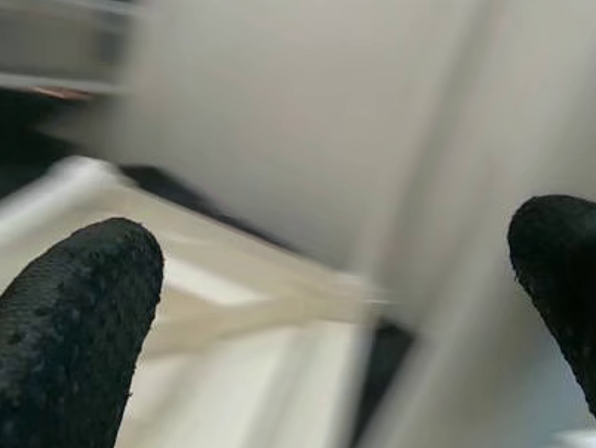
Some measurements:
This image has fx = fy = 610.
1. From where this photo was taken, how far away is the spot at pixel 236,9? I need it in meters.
0.802 m
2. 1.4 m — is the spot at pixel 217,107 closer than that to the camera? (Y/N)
Y
